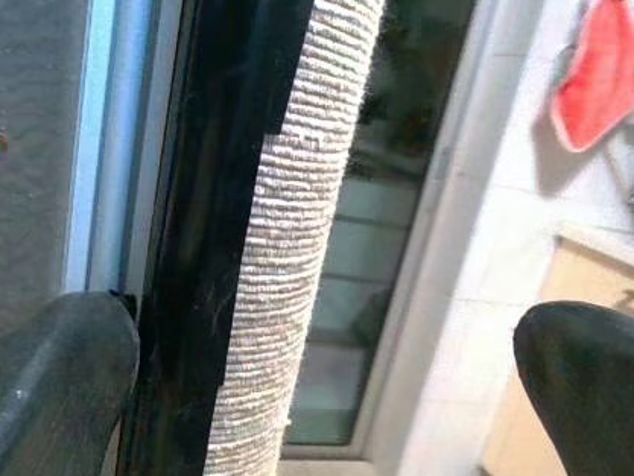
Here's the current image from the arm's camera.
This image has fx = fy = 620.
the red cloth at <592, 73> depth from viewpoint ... 1.117 metres
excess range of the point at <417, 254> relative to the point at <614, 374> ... 1.202 metres
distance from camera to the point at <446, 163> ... 1.233 metres
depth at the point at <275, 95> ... 0.092 metres
